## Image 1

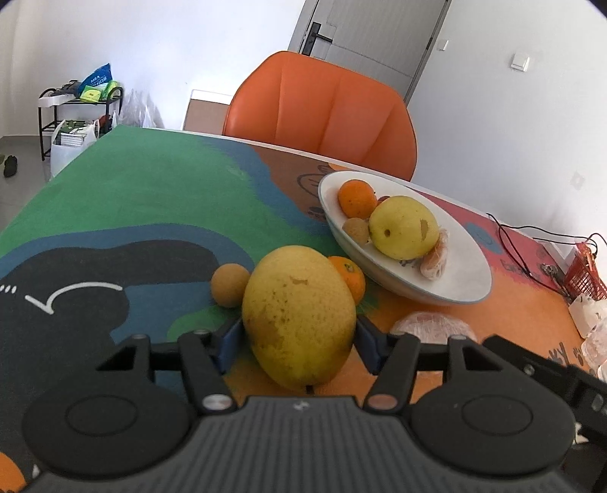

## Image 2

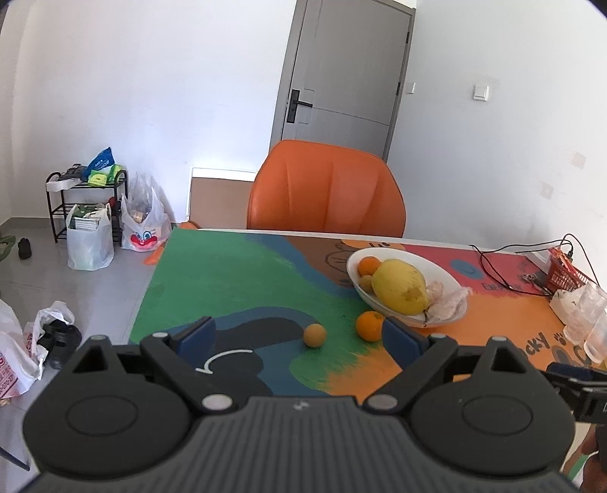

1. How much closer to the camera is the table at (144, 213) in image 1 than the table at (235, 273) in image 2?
8.0 in.
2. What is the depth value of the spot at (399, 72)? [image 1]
59.7 in.
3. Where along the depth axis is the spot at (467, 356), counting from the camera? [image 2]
3.2 in.
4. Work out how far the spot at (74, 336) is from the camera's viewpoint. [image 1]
4.7 in.
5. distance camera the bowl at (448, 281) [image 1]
10.3 in.
